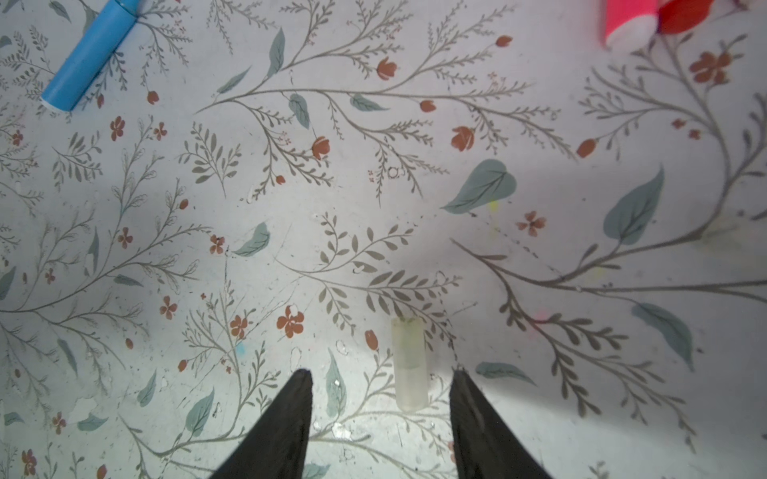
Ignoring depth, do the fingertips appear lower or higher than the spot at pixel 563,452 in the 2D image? Higher.
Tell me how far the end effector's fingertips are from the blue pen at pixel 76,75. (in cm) 30.5 cm.
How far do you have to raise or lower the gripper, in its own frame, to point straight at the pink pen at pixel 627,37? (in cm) Up 10.5 cm.
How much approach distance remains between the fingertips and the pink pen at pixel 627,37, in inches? 2.7 in.
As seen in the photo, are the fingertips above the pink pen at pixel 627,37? No.
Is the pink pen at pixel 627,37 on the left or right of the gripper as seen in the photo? Right.
